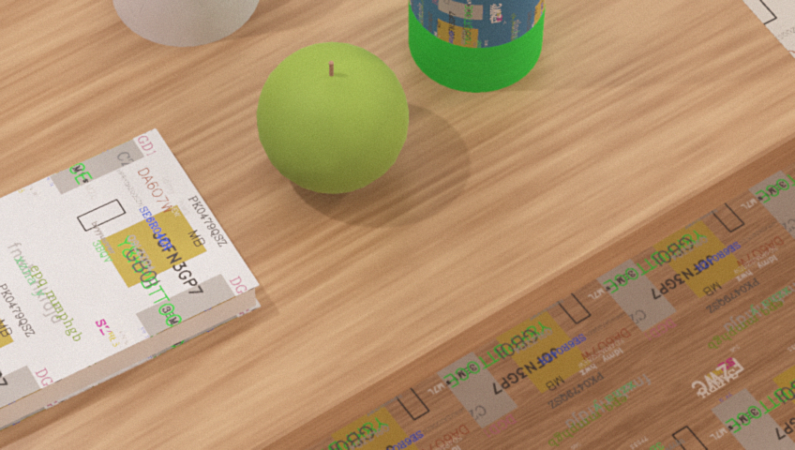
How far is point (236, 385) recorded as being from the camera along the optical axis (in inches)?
53.17

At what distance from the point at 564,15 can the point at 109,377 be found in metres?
0.344

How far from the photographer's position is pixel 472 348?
139.4 centimetres

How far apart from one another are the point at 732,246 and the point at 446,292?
0.814 meters

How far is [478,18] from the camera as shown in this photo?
1.406 metres

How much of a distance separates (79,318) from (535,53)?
30.3cm

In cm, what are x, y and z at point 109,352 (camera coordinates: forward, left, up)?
(133.7, 14.7, -6.5)

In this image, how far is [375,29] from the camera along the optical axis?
1486 millimetres

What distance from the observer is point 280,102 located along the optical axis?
1.374 meters

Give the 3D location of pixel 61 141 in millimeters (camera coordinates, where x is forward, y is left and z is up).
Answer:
(1440, 185, 46)

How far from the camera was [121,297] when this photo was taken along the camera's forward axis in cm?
135.6

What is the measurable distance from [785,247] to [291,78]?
0.873 meters

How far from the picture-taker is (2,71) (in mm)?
1467

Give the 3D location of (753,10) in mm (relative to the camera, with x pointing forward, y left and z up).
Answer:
(1494, -203, 122)

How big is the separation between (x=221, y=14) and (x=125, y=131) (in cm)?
8.7

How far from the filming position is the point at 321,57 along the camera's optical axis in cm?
138.0

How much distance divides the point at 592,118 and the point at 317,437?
24.3cm

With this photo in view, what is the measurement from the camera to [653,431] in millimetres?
2058
